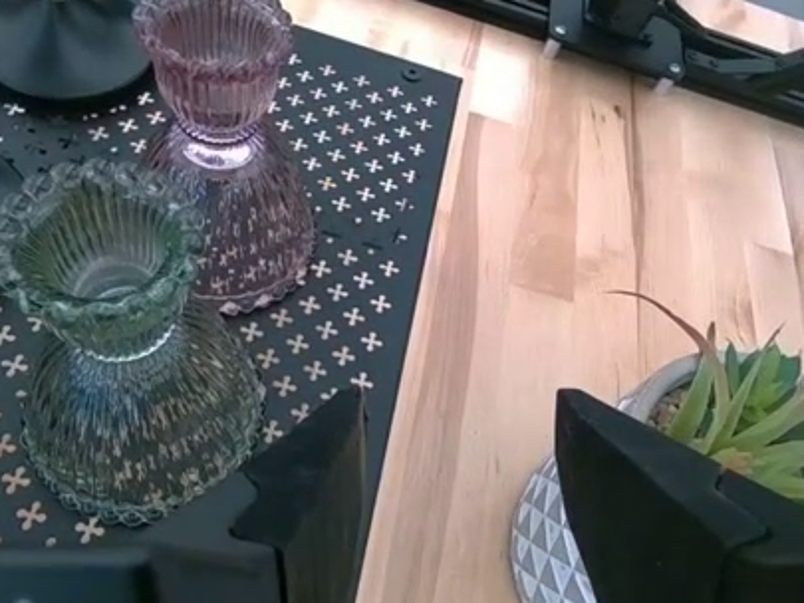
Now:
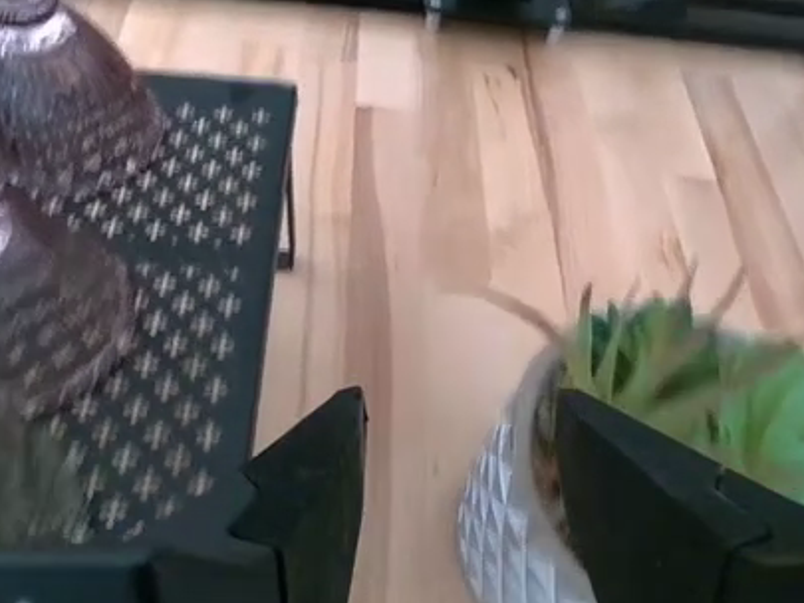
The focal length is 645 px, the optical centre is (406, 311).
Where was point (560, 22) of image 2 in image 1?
[672, 76]
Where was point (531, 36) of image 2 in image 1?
[639, 82]
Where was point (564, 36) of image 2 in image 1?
[671, 89]
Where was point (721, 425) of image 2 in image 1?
out of view
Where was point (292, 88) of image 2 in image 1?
[457, 81]
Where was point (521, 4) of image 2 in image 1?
[637, 51]
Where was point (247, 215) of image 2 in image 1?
[410, 189]
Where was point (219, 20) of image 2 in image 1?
[352, 3]
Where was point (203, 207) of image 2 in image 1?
[371, 173]
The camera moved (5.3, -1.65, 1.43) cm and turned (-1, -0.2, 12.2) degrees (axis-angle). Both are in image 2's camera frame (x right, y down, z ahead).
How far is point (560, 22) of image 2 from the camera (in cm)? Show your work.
Same point in image 1: (672, 76)
Lens distortion: small
With the camera's turn undone = (672, 76) rotated by (1, 0.2, -12.2) degrees = (619, 11)
Disparity in x = 619 − 560 = 59 px
Pixels from centre = 619 − 406 = 213 px
Depth = (focal length × move right − pixels from centre × move ahead) / disparity = (645 × 5.3 − 213 × 1.43) / 59 = (3418.5 − 304.59) / 59 = 3113.91 / 59 = 52.8 cm
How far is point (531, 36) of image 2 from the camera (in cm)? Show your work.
Same point in image 1: (639, 82)
Lens distortion: small
With the camera's turn undone = (639, 82) rotated by (1, 0.2, -12.2) degrees = (588, 24)
Disparity in x = 588 − 531 = 57 px
Pixels from centre = 588 − 406 = 182 px
Depth = (focal length × move right − pixels from centre × move ahead) / disparity = (645 × 5.3 − 182 × 1.43) / 57 = (3418.5 − 260.26) / 57 = 3158.24 / 57 = 55.4 cm
